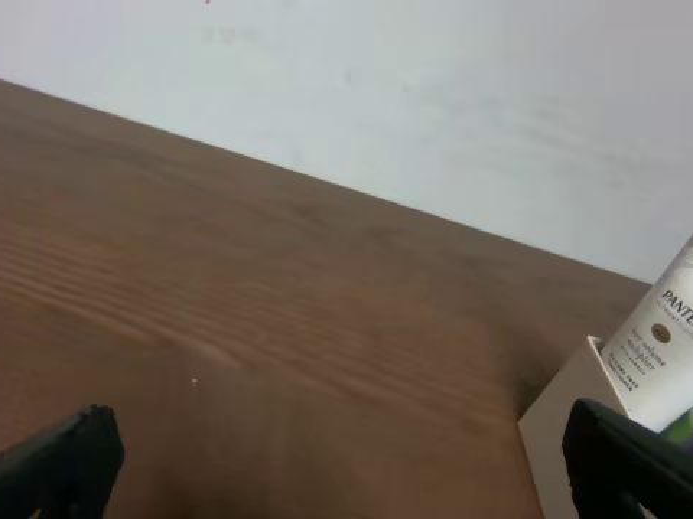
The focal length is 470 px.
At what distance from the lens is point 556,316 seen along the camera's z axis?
50.9 centimetres

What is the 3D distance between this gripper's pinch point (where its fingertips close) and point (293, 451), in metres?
0.199

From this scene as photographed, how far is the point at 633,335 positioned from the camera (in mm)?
286

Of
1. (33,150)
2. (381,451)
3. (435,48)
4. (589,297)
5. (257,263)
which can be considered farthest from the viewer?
(589,297)

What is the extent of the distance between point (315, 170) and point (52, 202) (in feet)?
1.017

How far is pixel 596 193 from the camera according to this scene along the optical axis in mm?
604

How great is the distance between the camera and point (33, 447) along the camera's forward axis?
0.070 metres

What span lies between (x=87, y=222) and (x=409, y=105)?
0.373 metres

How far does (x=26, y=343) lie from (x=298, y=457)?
17.9cm

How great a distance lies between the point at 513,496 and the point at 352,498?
0.109 m

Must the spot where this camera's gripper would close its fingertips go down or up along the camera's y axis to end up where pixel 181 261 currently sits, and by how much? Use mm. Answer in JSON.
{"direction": "up", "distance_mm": 32}

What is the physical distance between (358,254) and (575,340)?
235mm

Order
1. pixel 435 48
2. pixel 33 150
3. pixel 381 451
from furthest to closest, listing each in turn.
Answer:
pixel 435 48, pixel 33 150, pixel 381 451

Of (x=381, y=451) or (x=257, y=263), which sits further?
(x=257, y=263)

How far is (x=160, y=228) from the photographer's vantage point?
0.419m

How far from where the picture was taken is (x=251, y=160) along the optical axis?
0.602 metres

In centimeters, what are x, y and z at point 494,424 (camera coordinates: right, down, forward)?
(10.8, 12.1, 34.5)

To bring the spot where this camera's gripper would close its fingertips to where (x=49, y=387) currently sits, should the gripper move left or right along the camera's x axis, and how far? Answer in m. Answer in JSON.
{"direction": "left", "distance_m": 0.165}

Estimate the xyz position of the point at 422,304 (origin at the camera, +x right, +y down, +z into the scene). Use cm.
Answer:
(7.1, 4.3, 44.7)

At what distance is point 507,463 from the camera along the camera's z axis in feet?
1.048

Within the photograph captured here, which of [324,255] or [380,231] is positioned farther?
[380,231]

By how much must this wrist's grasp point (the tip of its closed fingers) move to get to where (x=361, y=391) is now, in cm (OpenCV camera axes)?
(1.5, 6.0, 23.8)

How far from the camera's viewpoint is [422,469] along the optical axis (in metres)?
0.293

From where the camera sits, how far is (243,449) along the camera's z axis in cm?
26.6

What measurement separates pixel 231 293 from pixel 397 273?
17.9 centimetres

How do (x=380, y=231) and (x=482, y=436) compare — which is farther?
(x=380, y=231)

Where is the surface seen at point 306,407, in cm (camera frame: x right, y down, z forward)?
(-2.6, 9.7, 30.5)
